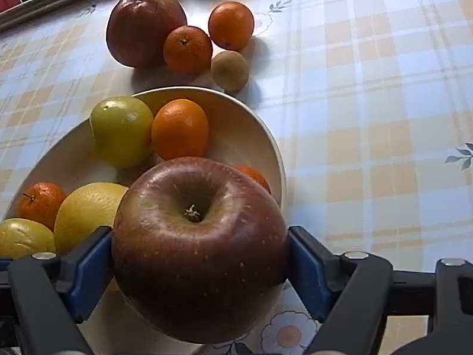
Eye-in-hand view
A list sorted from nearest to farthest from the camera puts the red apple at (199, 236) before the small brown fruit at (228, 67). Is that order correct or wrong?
Correct.

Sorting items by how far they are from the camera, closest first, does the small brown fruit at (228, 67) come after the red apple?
Yes.

